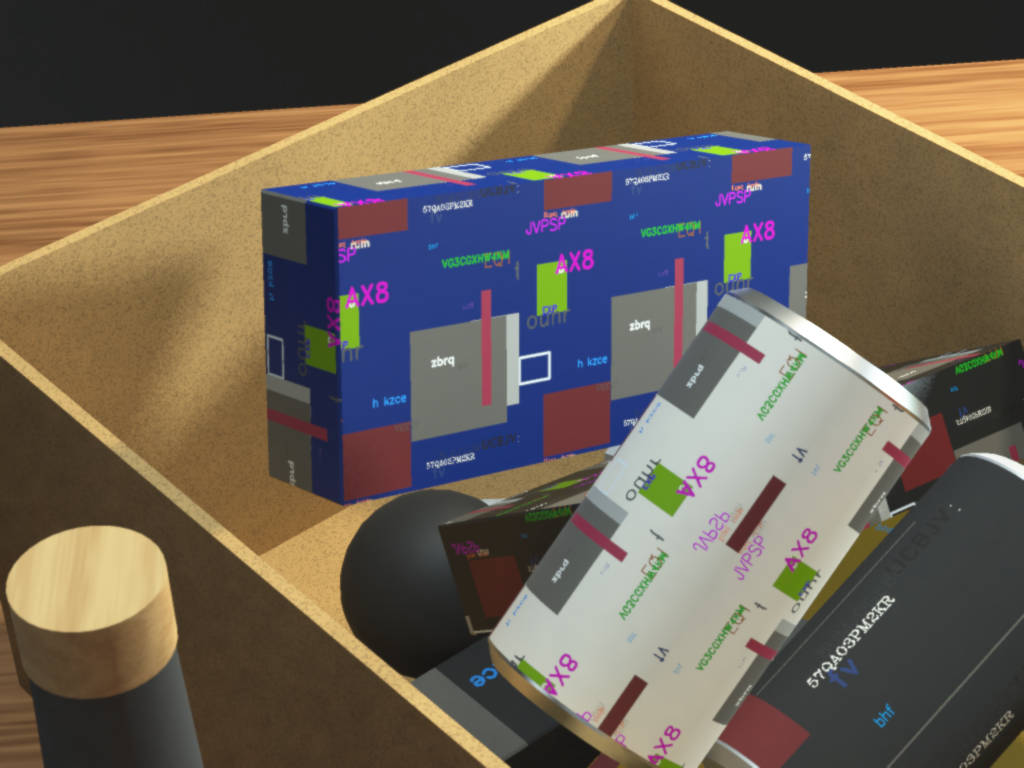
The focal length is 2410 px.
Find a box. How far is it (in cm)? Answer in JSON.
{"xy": [508, 302], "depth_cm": 70.1}
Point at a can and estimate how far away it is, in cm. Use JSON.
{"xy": [707, 535], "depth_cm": 61.7}
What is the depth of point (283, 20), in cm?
304.0
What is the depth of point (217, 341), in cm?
84.6
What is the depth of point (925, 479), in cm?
75.0
